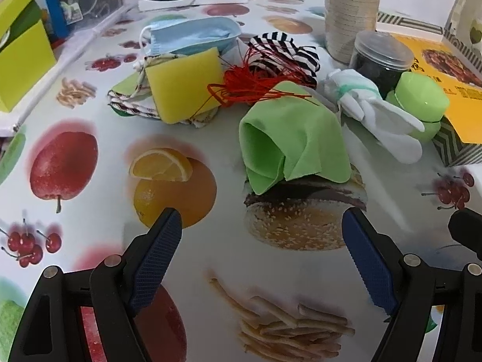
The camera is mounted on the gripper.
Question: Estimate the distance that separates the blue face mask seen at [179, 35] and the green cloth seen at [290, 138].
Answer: Best guess: 15.3 cm.

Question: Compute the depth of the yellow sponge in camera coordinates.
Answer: 17.2 cm or so.

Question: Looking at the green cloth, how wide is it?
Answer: Just about 7.0 cm.

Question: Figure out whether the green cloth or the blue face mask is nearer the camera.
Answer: The green cloth is in front.

